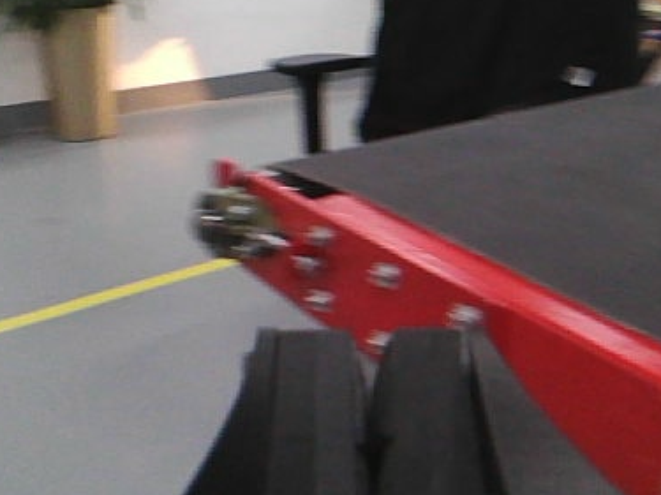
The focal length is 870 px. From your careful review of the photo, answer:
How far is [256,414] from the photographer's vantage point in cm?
9.5

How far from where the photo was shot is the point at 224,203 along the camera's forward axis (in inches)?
29.84

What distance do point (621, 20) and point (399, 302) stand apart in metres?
1.16

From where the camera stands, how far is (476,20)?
1.68 m

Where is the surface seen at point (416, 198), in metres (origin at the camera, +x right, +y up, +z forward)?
(0.074, 0.042, 0.740)

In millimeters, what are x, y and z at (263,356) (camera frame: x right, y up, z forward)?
(-8, -13, 103)

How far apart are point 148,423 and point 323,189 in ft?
3.43

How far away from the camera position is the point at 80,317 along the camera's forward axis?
6.748ft

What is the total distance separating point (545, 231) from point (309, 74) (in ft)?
3.98

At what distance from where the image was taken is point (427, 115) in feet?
5.87

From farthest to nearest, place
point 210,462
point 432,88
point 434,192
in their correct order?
1. point 432,88
2. point 434,192
3. point 210,462

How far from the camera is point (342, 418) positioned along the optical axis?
9.4cm

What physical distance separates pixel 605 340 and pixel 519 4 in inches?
49.03

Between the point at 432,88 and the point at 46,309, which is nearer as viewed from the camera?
the point at 432,88

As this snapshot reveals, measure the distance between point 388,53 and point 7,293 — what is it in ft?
3.61

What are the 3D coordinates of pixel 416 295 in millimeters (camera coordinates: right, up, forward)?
(62, -34, 624)

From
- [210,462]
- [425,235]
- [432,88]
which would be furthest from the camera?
[432,88]

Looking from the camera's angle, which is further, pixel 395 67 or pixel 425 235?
pixel 395 67

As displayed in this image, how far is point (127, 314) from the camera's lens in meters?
2.07

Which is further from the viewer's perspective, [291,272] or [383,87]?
[383,87]

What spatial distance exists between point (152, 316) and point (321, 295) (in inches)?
54.89

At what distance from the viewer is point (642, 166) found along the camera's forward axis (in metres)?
0.81

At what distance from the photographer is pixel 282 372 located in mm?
101
